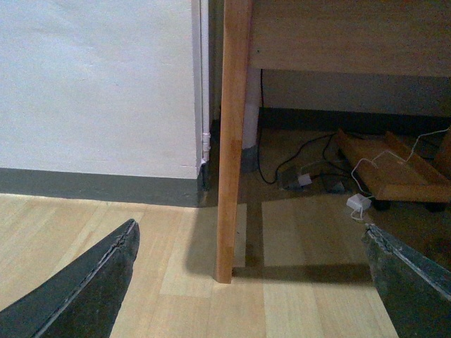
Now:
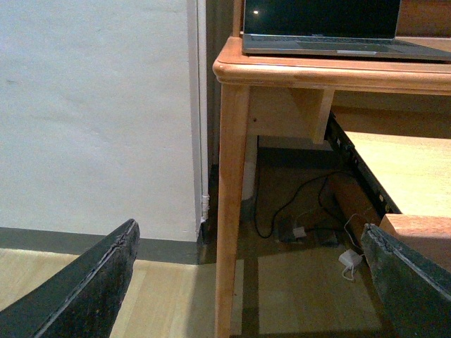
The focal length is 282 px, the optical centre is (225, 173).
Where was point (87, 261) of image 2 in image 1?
on the gripper
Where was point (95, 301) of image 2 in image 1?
on the gripper
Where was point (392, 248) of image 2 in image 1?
on the gripper
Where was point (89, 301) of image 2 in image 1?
on the gripper
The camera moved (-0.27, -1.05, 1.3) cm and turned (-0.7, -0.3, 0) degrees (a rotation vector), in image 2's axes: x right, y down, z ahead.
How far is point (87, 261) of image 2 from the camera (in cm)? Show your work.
Same point in image 1: it moves with the camera, so can't triangulate
Depth by eye ≈ 7.5 cm
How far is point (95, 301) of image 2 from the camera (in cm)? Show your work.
Same point in image 1: it moves with the camera, so can't triangulate
Depth by eye ≈ 7.3 cm
